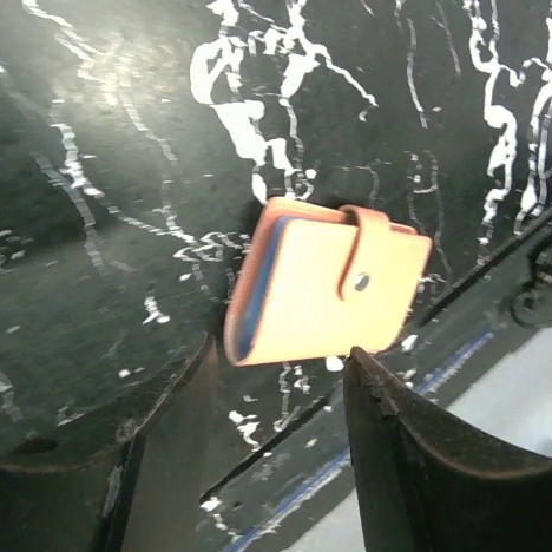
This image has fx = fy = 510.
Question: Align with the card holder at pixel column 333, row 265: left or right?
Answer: Right.

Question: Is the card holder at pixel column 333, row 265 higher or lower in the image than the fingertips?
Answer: Higher.

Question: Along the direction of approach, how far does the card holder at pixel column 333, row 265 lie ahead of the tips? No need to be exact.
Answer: Roughly 7 centimeters.

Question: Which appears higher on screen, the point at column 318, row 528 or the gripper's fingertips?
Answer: The gripper's fingertips.

